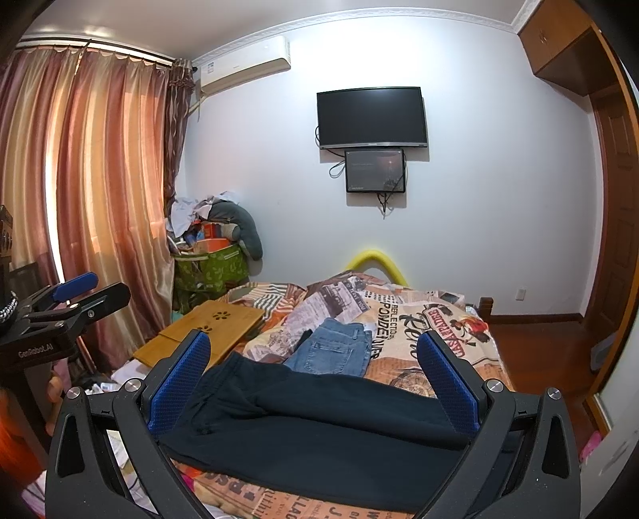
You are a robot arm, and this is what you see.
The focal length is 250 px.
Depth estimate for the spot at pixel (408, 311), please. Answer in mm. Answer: The depth of the spot at pixel (408, 311) is 844 millimetres.
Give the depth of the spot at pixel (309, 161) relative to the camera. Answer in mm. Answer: The distance from the camera to the spot at pixel (309, 161) is 1695 millimetres.
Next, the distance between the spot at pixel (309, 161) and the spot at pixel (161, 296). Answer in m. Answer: The straight-line distance between the spot at pixel (309, 161) and the spot at pixel (161, 296) is 1.498 metres.
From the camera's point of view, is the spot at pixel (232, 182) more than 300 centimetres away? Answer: no
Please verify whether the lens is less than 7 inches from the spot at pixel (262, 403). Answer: no
